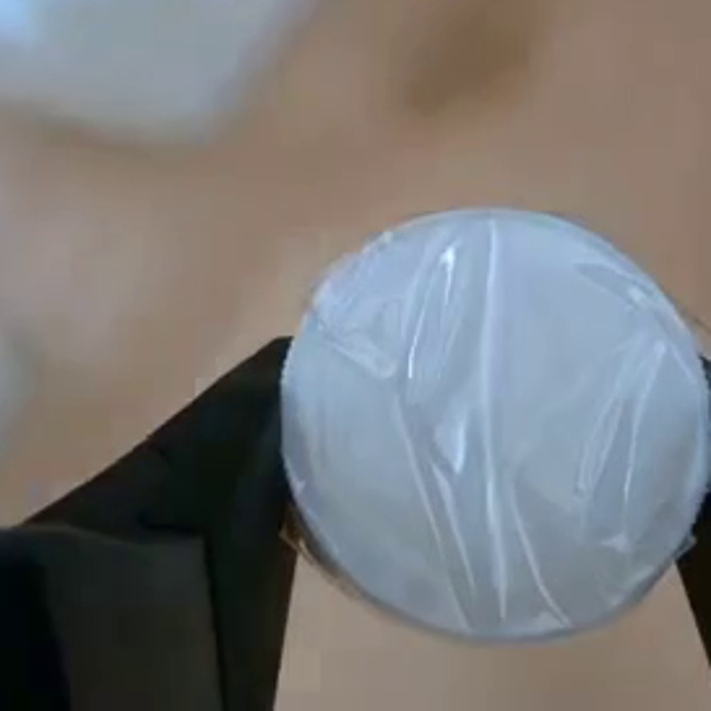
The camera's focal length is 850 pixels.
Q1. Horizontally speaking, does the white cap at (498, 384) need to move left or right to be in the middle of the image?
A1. Left.

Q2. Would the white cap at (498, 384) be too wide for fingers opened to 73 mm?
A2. No.

